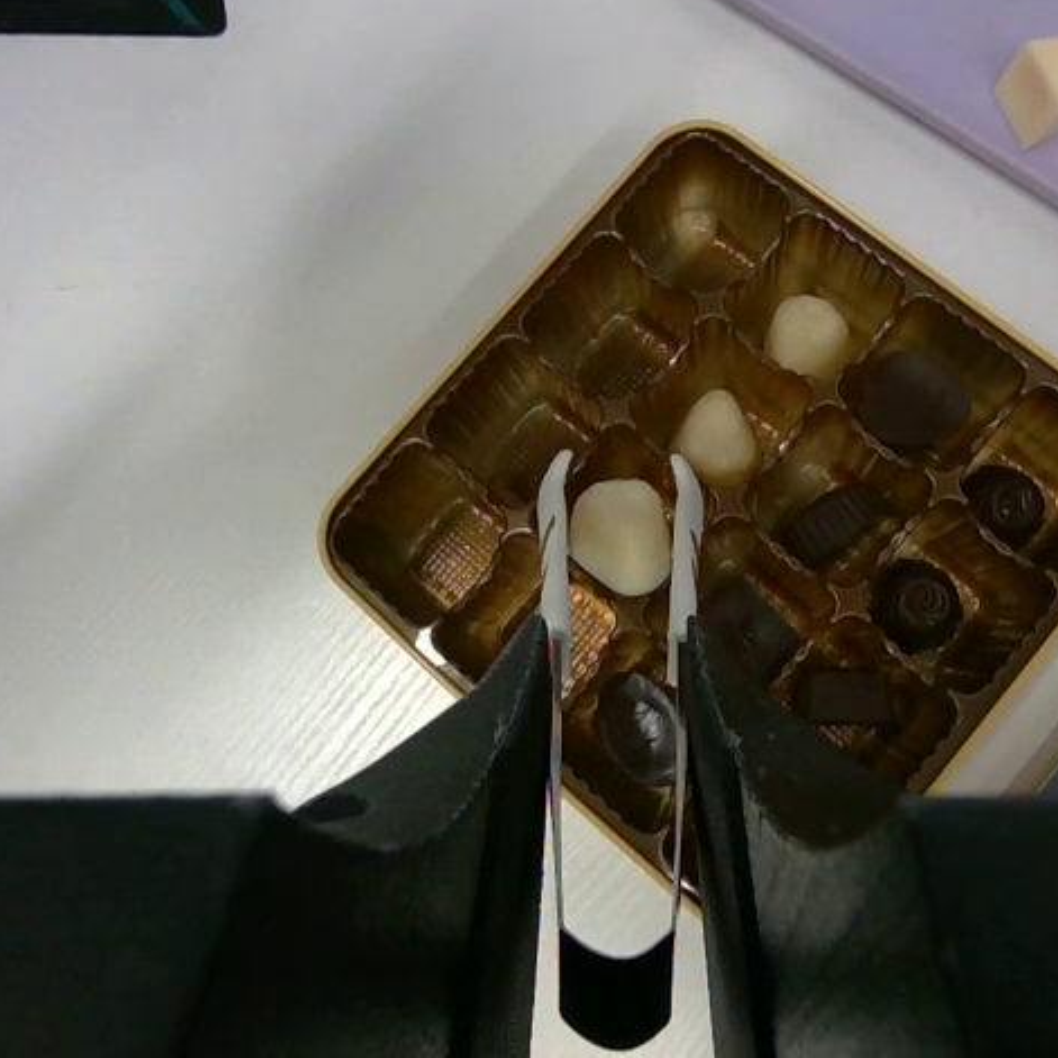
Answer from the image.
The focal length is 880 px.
Operator: Given a maximum jaw aperture of 4.4 cm, is the dark brown round chocolate @ (913, 598) too wide to be grasped between the jaws?
Robot: no
Operator: right or left: to end up in the horizontal centre of the frame, which way does the dark brown round chocolate @ (913, 598) move?
Robot: left
